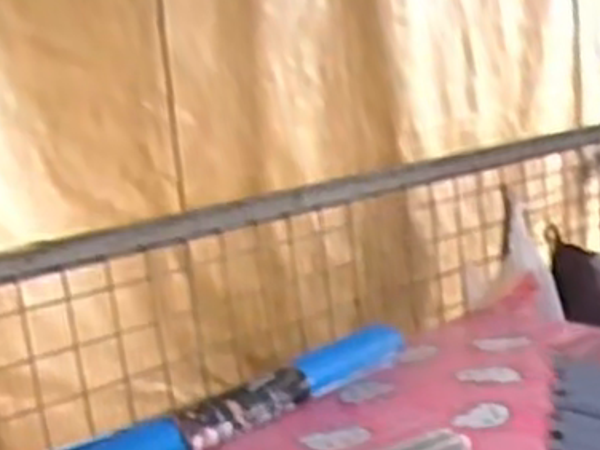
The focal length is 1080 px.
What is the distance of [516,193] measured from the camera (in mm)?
1707

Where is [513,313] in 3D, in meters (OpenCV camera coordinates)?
(0.331, 0.138, 1.657)

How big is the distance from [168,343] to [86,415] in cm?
20.1

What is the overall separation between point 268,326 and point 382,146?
17.02 inches

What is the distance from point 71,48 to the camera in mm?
1388

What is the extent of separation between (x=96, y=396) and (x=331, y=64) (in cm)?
69.6

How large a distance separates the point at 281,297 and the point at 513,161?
0.474 metres

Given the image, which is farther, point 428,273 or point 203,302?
point 428,273

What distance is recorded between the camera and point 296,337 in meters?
1.520

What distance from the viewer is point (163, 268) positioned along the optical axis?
1.420 meters

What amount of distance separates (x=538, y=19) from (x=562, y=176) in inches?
15.45

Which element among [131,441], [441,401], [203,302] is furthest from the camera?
[203,302]

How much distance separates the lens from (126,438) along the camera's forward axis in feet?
3.711

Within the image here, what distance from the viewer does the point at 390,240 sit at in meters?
1.624

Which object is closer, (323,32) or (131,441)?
(131,441)

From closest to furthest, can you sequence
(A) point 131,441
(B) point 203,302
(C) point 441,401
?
(A) point 131,441
(C) point 441,401
(B) point 203,302

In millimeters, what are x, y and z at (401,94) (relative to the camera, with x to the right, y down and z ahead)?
(169, -215, 1804)

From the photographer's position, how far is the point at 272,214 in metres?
1.401

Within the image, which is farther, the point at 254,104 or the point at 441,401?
the point at 254,104

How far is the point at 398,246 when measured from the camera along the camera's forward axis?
163.0cm

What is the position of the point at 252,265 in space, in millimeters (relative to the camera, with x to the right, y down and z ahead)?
(-64, 56, 1484)

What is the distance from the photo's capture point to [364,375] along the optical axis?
1.334m

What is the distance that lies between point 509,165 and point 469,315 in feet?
0.828
